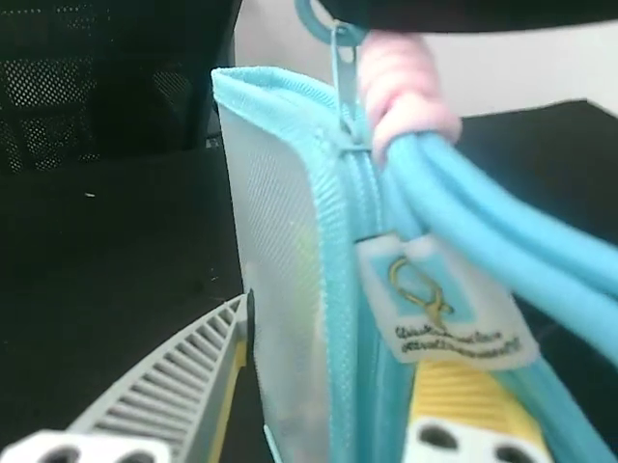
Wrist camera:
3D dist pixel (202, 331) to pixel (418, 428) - 5.7 cm.
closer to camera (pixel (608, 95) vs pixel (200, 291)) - Pixel (200, 291).
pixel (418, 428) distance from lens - 7.4 cm.
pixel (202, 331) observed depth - 10.8 cm.
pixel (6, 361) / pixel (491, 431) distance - 28.6 cm.
